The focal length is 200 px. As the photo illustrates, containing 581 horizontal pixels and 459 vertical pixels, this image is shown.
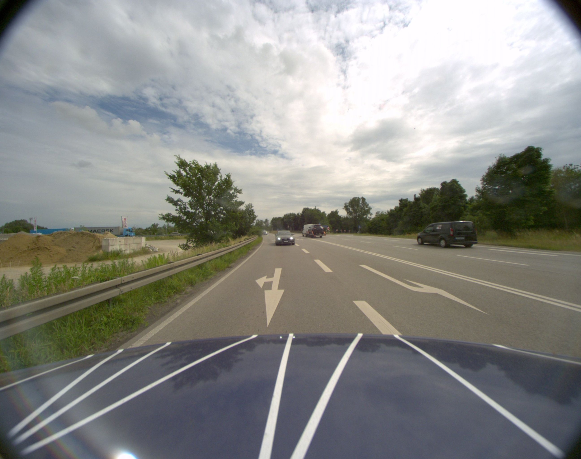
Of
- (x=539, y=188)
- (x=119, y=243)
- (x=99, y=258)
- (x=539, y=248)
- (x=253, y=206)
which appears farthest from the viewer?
(x=253, y=206)

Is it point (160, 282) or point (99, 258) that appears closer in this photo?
point (160, 282)

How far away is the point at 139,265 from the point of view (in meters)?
7.72

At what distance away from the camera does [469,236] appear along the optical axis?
468 inches

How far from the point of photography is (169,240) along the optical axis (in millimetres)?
58934

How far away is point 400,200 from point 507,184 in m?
32.5

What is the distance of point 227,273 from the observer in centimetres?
815

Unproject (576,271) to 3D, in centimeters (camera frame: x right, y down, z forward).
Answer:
(942, 132, 674)

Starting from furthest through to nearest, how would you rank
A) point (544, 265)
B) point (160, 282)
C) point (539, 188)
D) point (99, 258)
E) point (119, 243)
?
point (119, 243) > point (99, 258) > point (539, 188) > point (544, 265) > point (160, 282)

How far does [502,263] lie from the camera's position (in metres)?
8.53

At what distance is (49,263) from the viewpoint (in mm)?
21611

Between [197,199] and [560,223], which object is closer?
[197,199]

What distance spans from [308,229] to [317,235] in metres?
5.54

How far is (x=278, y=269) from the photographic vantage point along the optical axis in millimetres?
8584

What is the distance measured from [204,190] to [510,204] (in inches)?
1045

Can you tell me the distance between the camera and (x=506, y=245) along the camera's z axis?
15.3 meters

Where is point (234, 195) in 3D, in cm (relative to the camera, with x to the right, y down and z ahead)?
(-461, -293, 1657)

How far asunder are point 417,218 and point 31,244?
57438 mm

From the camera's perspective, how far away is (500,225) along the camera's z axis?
1934cm

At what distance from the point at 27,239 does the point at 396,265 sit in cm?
3960

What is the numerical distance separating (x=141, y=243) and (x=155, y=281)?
31.0 metres

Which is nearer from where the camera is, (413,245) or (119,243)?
(413,245)

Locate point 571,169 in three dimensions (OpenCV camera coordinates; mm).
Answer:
(31547, -6973, 23019)
